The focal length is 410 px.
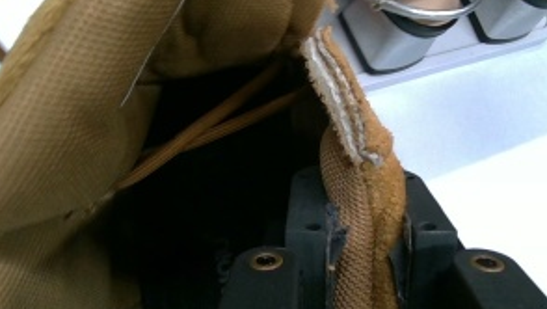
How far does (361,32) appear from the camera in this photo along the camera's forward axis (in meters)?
0.257

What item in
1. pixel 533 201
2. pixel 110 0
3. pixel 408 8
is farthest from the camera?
pixel 533 201

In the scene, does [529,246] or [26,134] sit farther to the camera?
[529,246]

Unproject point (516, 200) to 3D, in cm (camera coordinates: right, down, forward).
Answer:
(18.0, 3.3, 27.9)

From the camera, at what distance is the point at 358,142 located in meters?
0.087

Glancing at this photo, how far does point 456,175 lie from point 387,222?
0.219 meters

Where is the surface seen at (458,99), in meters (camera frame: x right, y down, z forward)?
(0.140, -0.042, 0.294)

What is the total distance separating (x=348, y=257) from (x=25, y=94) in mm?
65

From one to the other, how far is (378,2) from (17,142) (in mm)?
188

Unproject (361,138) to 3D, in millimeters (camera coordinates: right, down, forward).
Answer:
(20, -3, 87)

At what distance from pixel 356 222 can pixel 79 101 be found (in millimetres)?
56

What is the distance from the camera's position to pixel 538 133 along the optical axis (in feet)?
0.988

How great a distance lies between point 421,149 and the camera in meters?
0.274

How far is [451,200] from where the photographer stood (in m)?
0.268

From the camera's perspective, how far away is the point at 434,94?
0.952 feet

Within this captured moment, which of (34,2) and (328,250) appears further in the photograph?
(34,2)

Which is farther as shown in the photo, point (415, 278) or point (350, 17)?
point (350, 17)

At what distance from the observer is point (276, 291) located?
65 mm

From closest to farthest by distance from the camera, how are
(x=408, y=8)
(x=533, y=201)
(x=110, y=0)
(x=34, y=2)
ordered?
(x=110, y=0) < (x=408, y=8) < (x=34, y=2) < (x=533, y=201)

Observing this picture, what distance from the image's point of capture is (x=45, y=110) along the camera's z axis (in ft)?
0.236

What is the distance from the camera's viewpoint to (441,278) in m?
0.075

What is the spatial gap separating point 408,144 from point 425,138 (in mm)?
15
